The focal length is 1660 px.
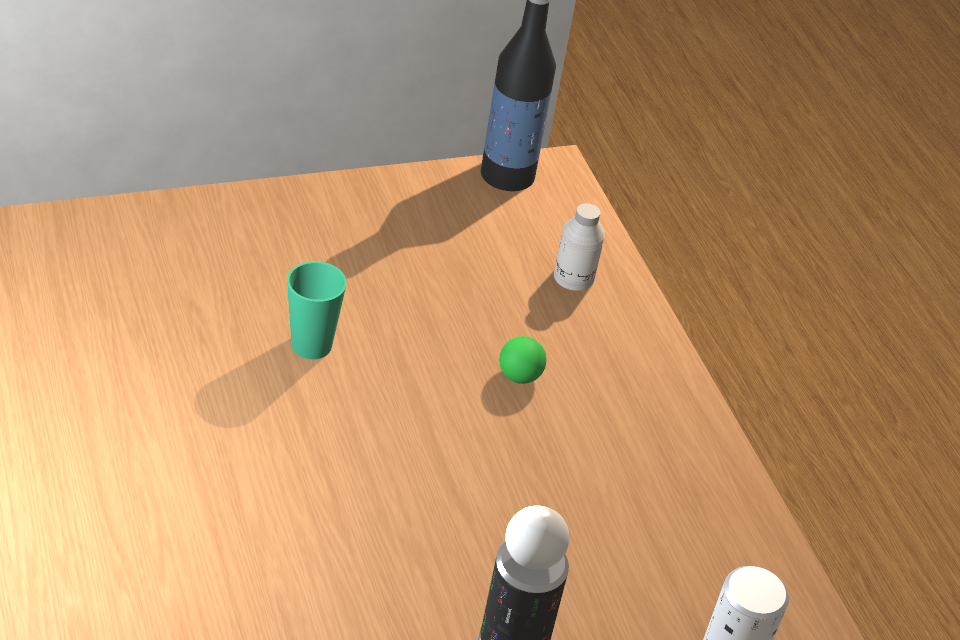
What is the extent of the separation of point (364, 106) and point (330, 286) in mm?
446

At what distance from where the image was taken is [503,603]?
1.496 metres

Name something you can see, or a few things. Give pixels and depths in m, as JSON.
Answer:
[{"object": "can", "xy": [522, 599], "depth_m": 1.479}, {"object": "cup", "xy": [314, 307], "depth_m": 1.913}]

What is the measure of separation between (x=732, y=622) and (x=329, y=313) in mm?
594

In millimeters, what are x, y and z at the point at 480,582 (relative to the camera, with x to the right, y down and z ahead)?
(1, 280, 1773)

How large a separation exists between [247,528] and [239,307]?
13.64 inches

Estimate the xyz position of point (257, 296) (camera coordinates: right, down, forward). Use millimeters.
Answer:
(-275, -29, 2051)

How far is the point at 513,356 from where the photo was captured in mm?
1962

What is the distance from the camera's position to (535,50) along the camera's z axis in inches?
83.73

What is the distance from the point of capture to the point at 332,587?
1744 mm

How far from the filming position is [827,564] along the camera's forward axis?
2952 millimetres

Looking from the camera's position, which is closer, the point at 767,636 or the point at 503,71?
the point at 767,636

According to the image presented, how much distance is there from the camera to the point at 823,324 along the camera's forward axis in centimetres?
342.0

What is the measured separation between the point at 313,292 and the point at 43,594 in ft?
1.609

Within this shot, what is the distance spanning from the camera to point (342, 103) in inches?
91.12

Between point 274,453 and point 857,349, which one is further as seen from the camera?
point 857,349

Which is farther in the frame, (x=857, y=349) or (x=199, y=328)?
(x=857, y=349)

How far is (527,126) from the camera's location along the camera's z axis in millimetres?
2192
